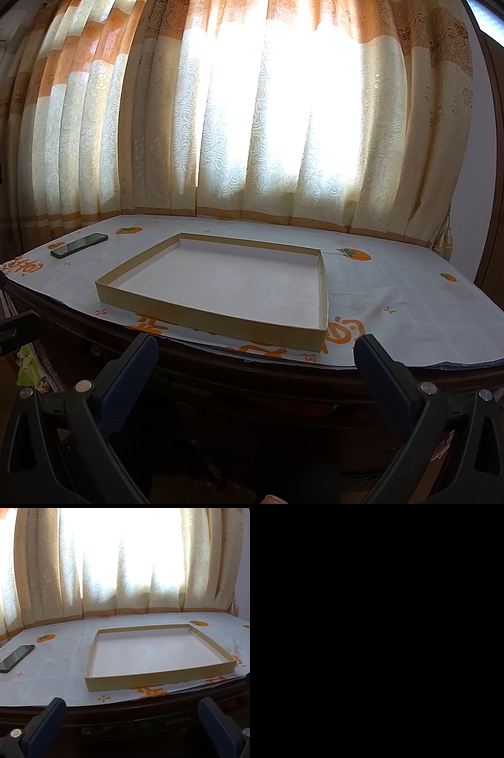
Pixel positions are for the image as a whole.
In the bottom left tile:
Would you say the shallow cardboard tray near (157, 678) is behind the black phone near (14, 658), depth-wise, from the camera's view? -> nope
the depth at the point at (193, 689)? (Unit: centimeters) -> Maybe 24.5 centimeters.
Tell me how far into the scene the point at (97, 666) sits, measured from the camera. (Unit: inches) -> Roughly 13.4 inches from the viewpoint.
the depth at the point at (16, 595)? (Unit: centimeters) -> Its depth is about 64.1 centimeters.
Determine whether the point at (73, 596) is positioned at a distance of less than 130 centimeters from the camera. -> yep
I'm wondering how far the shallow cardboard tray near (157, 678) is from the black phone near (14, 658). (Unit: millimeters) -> Roughly 414 millimeters.
